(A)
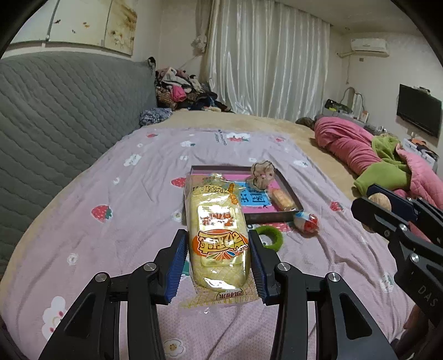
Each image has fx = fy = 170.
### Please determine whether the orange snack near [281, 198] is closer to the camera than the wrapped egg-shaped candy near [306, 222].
No.

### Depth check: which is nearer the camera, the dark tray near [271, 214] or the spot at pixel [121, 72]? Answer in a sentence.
The dark tray near [271, 214] is nearer.

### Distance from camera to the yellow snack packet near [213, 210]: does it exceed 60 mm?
Yes.

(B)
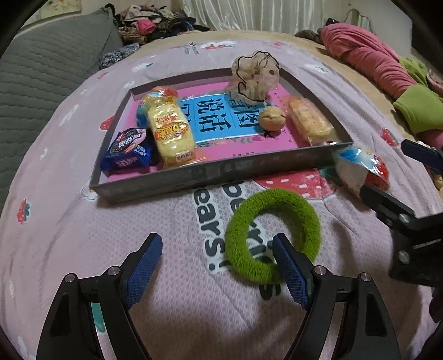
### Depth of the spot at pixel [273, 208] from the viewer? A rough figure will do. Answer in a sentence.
The spot at pixel [273, 208] sits about 145 mm away.

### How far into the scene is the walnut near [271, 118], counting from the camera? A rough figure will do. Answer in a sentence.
I'd estimate 183 mm.

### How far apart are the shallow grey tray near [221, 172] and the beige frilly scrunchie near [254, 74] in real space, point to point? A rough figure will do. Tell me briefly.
~183 mm

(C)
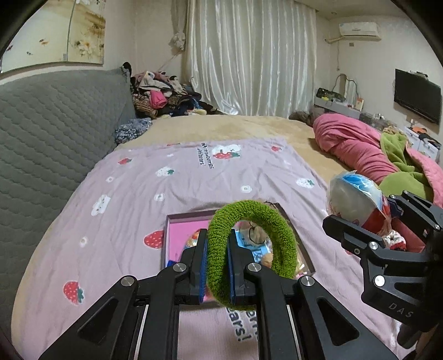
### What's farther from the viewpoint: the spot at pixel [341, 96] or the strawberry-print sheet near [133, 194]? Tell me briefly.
The spot at pixel [341, 96], I'd say.

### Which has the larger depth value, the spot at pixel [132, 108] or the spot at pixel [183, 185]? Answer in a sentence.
The spot at pixel [132, 108] is the more distant one.

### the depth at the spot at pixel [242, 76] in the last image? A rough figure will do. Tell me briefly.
2087 mm, roughly.

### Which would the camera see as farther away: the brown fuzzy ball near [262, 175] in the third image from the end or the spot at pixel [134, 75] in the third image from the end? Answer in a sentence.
The spot at pixel [134, 75] in the third image from the end, it's more distant.

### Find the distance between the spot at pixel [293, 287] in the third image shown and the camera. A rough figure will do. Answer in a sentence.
The camera is 68 mm from the spot at pixel [293, 287] in the third image shown.

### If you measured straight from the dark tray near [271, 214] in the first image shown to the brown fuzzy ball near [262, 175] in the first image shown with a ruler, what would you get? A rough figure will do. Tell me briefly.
Roughly 165 mm in a straight line.

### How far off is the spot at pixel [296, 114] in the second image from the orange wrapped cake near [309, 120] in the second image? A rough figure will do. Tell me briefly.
Around 20 mm.

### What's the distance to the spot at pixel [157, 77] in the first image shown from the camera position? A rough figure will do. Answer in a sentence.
It's roughly 1727 mm from the lens.

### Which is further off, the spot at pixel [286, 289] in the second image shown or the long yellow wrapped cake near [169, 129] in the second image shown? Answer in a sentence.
The more distant is the long yellow wrapped cake near [169, 129] in the second image shown.

